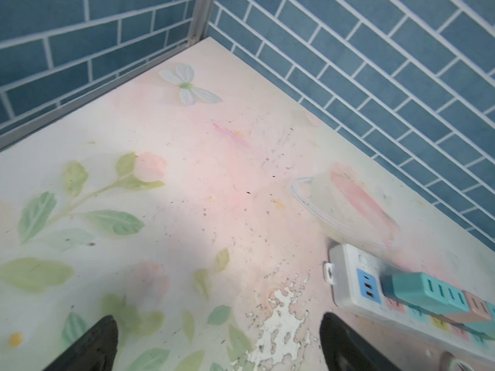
As a diptych made by cutting this image in two, which panel omits the power strip, left or right?
Left.
If you guide a person facing the camera toward the power strip by clock directions, with 12 straight ahead, is it closer to 9 o'clock or 3 o'clock?
9 o'clock.
Which direction, left or right, would a camera pan that heads away from the blue socket block at (x=414, y=289)?
Left.
